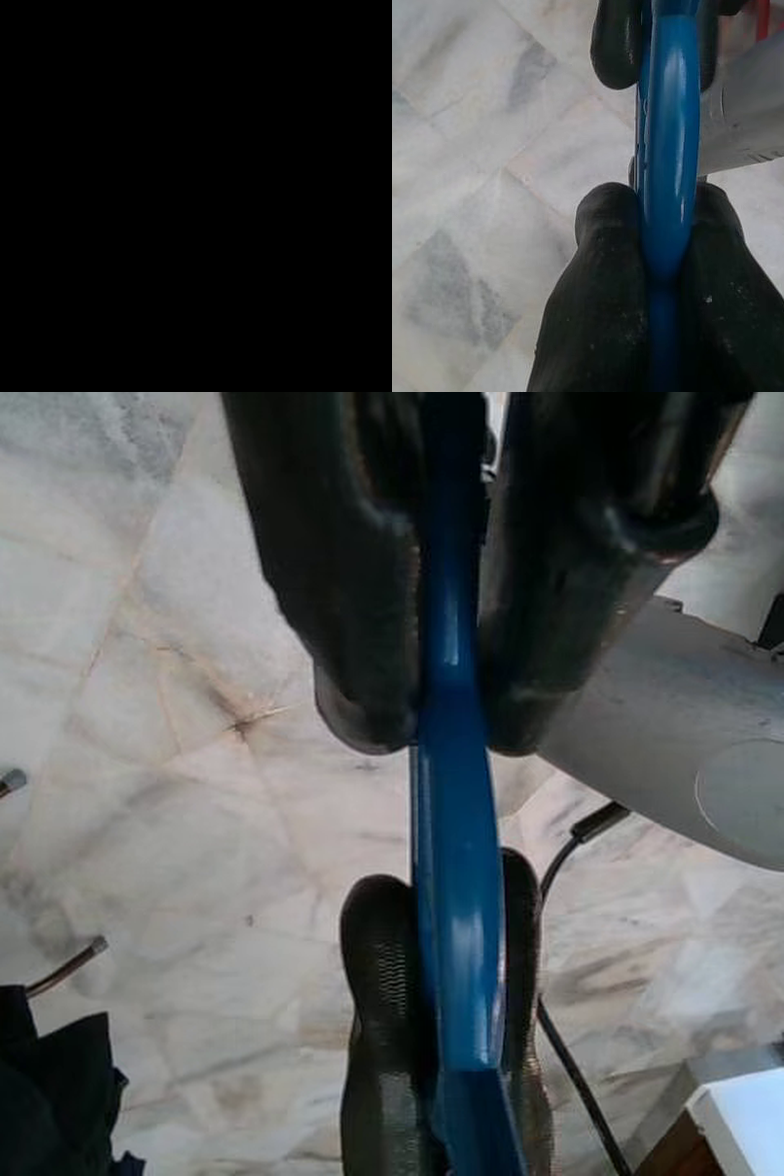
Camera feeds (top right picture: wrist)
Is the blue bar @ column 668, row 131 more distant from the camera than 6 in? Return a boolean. false
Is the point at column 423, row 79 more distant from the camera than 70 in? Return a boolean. false
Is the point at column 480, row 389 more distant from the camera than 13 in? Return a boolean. true
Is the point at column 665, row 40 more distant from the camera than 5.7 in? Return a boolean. false
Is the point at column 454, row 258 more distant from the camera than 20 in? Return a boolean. true
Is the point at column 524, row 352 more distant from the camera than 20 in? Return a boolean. true
